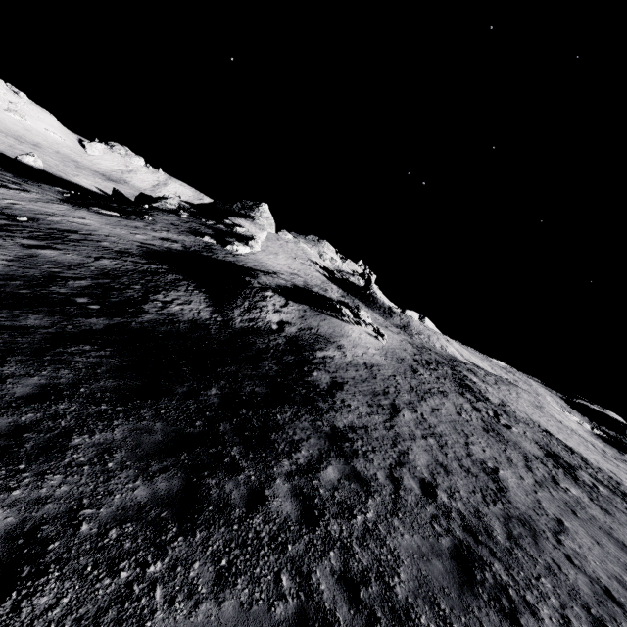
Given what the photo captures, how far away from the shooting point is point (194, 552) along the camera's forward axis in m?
4.21

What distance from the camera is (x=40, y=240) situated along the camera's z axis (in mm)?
20219

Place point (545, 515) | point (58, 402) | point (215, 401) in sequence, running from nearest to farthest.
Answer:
point (58, 402)
point (215, 401)
point (545, 515)

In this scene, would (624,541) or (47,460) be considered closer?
(47,460)

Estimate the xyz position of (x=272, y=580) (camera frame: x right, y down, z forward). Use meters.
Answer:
(-0.55, 3.60, 4.23)

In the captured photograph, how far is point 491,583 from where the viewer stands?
5777 mm

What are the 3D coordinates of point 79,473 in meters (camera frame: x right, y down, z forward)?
(-3.60, 2.46, 4.82)

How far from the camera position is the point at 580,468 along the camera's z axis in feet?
55.1

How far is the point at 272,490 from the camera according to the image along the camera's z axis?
599cm

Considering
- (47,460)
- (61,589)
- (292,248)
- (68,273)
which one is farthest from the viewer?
(292,248)

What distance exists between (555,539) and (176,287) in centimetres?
2114

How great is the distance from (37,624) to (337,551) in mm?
3845

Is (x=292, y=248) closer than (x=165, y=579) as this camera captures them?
No

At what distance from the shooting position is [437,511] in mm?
7477

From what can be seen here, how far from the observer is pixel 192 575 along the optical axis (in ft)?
12.8

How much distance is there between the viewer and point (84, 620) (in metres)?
3.07

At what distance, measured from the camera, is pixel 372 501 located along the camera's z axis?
6.90 meters

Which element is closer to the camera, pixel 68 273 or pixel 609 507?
pixel 609 507

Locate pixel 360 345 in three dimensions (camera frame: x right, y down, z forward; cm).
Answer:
(337, 231, 2273)

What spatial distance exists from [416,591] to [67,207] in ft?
131

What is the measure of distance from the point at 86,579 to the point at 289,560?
2.55 metres

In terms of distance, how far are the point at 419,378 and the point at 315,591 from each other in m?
18.3

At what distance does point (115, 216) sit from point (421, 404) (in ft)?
130
